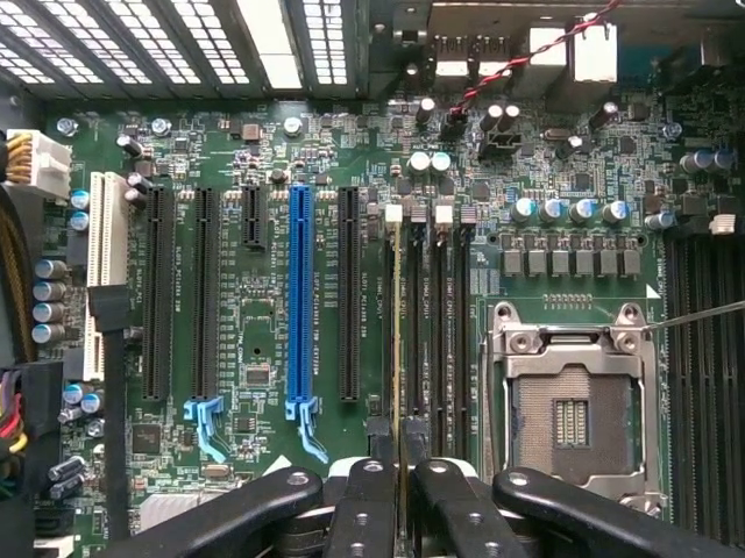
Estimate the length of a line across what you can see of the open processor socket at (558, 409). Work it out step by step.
Actual size ≈ 6.7 cm
Edge pixels: (504, 413), (657, 403)
Apparent size = √((657 - 504)² + (413 - 403)²) = 153 px
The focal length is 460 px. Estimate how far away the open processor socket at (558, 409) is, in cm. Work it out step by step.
Distance = focal length × actual size / apparent size = 460 × 6.7 / 153 = 20.1 cm
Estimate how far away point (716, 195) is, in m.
0.204
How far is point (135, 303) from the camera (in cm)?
19.9
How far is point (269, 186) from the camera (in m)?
0.203
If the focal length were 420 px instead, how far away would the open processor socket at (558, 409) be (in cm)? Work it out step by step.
Distance = focal length × actual size / apparent size = 420 × 6.7 / 153 = 18.4 cm
